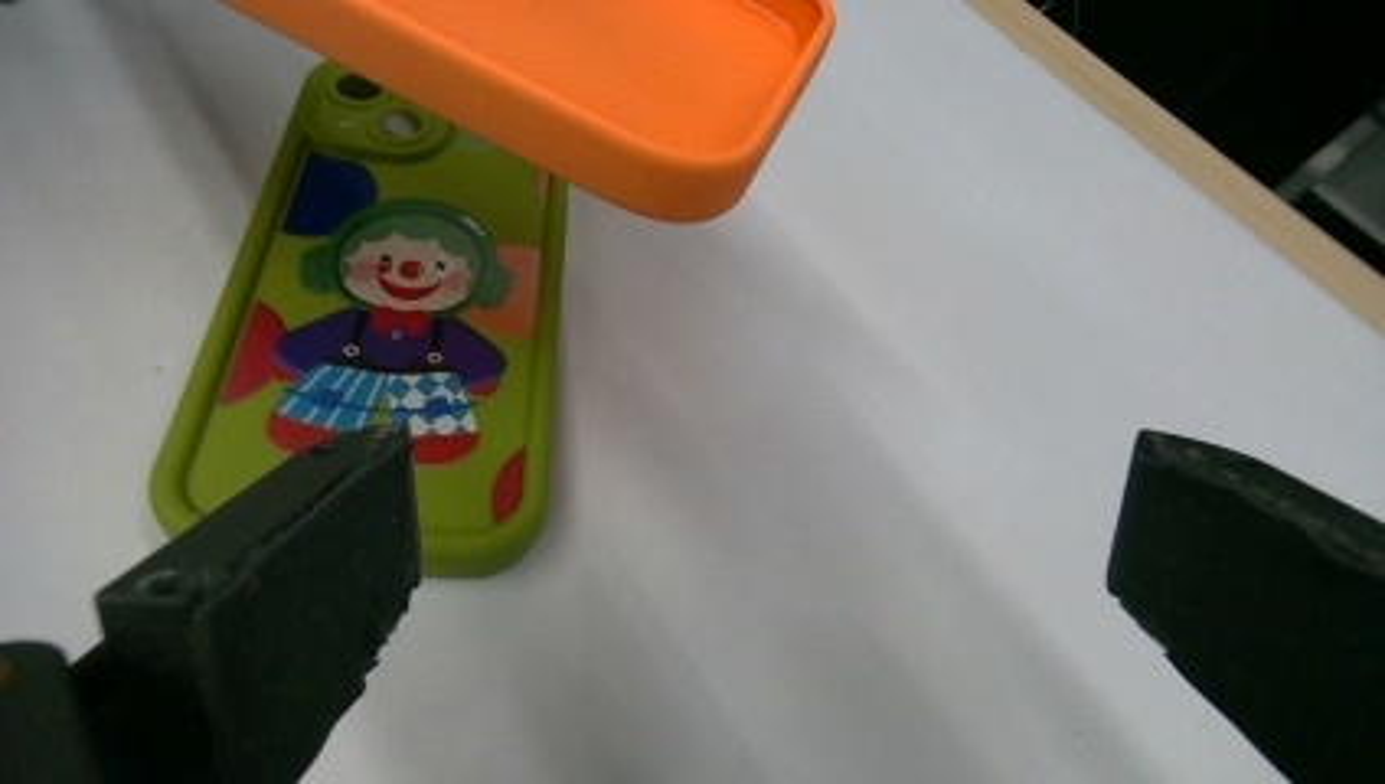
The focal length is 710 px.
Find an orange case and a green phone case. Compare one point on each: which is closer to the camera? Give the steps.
Orange case: pixel (632, 89), depth ≈ 11.9 cm
Green phone case: pixel (387, 318), depth ≈ 16.6 cm
Compare the depths: 11.9 < 16.6
Closer: orange case
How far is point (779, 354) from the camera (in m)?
0.202
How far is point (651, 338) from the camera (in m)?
0.194
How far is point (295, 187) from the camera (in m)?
0.180
